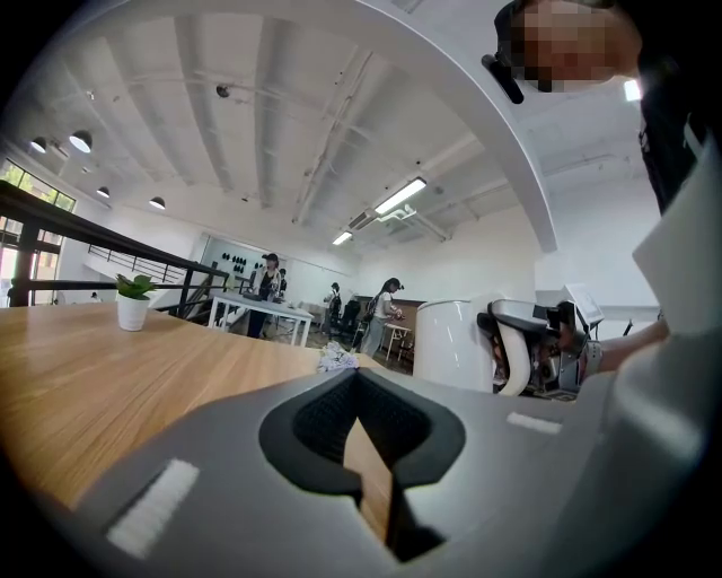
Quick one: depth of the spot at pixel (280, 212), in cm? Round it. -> 565 cm
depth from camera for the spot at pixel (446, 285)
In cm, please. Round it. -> 338 cm
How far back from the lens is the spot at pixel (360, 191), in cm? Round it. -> 366 cm
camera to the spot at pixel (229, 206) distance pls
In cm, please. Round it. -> 483 cm
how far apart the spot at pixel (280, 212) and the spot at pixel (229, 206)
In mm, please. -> 1867 mm
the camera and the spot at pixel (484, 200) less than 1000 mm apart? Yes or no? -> No
